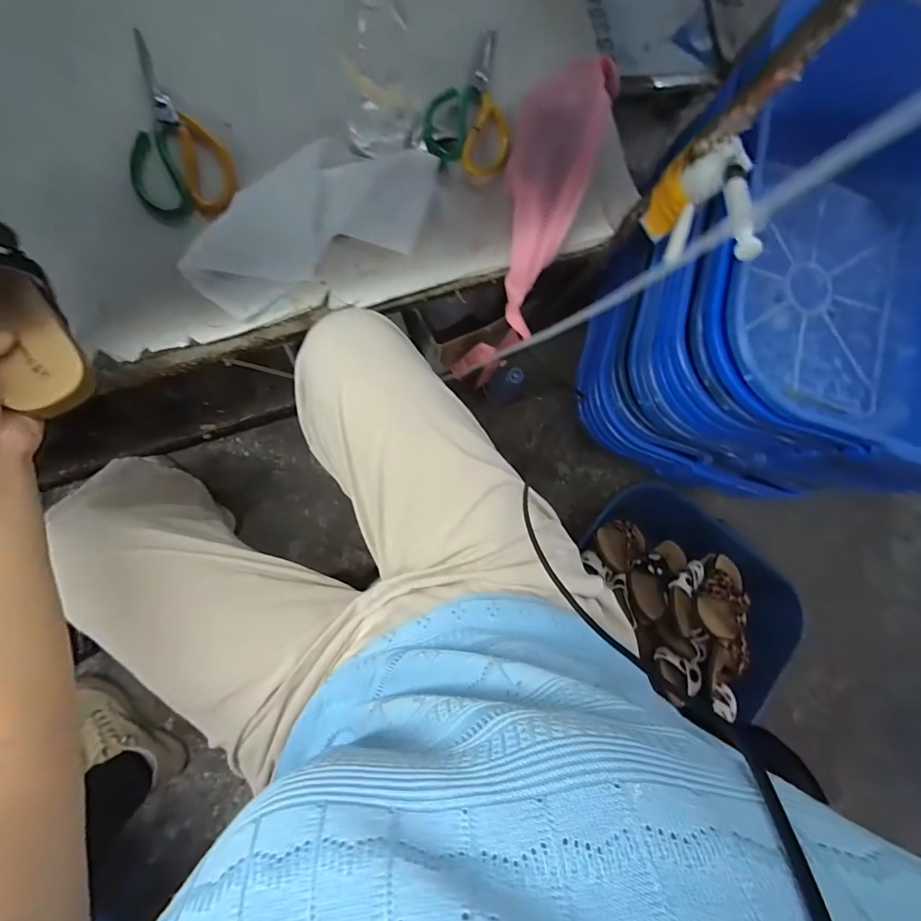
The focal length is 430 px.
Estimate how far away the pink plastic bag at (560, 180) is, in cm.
50.0
